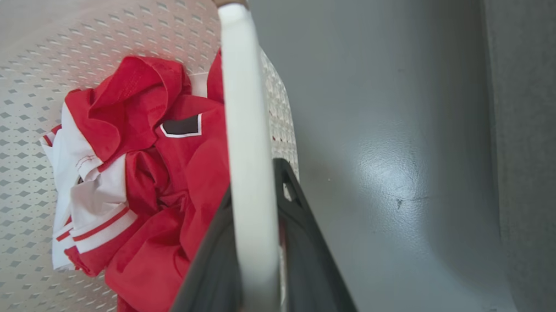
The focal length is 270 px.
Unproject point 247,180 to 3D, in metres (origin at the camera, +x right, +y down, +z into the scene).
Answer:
(-0.008, 0.007, 0.071)

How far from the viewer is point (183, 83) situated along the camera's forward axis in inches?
8.34

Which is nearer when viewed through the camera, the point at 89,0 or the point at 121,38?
the point at 89,0

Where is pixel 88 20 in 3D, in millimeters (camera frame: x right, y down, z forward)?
(-115, -83, 150)

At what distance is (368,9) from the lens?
0.667 feet

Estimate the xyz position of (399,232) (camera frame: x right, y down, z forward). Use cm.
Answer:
(8.7, 5.5, 20.3)

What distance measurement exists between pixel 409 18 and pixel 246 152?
18.9 cm

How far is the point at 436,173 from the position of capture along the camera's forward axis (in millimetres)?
195

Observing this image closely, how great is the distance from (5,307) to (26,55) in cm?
19.6

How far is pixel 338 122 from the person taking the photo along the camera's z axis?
210mm

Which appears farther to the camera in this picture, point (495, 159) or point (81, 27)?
point (495, 159)

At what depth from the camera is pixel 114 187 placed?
205 millimetres

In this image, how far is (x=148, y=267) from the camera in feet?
0.532

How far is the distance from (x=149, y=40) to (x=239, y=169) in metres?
0.158

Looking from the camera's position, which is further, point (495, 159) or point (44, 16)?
point (495, 159)

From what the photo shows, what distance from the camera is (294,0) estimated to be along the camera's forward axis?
217mm

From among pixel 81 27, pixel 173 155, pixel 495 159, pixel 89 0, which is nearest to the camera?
pixel 89 0

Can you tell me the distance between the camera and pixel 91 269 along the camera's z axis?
179mm

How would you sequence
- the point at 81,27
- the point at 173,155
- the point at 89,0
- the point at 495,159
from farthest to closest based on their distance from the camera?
1. the point at 173,155
2. the point at 495,159
3. the point at 81,27
4. the point at 89,0

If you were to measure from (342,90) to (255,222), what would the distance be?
16.3 centimetres

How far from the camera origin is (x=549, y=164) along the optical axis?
165mm

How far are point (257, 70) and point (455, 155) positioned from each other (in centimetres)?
17.3
